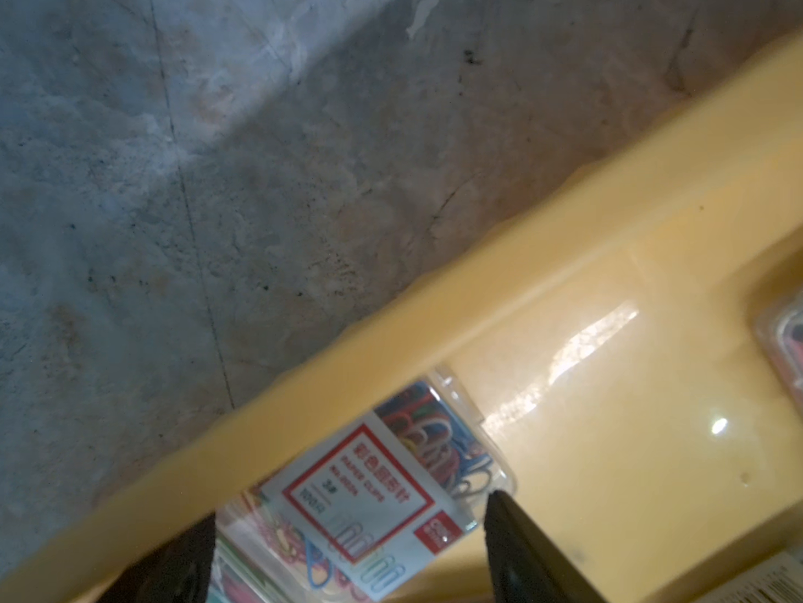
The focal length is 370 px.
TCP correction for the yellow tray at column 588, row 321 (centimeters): 7 to the right, then 3 up
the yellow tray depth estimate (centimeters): 11
